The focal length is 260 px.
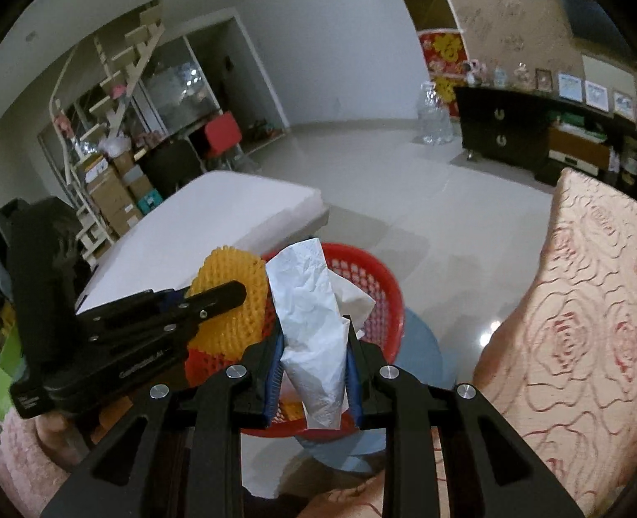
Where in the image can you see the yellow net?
(228, 276)

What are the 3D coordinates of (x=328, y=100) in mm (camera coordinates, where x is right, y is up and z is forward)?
(114, 1729, 2417)

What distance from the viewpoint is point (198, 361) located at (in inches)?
8.18

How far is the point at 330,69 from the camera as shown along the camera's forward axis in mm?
2037

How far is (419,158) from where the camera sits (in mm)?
1418

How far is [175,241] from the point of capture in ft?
1.788

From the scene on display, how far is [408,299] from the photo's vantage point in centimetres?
74.9

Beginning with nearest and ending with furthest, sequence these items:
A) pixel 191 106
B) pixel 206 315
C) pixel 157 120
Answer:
pixel 206 315 < pixel 157 120 < pixel 191 106

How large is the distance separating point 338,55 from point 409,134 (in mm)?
1059

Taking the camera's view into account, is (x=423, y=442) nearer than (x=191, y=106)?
Yes

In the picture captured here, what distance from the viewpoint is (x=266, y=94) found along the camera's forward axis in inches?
121.89

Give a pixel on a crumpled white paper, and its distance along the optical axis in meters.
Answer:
(311,317), 0.107 meters

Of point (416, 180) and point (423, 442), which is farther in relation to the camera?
point (416, 180)

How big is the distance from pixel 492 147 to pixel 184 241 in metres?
1.407

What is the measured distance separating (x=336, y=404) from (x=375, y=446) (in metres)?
0.233

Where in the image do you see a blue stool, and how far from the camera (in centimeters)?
(418, 347), 32.8 centimeters

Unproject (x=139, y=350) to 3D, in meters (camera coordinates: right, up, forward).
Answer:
(-0.079, -0.040, 0.088)

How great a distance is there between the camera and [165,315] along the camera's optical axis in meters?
0.121

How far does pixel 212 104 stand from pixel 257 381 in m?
3.670

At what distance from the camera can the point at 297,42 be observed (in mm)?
2018
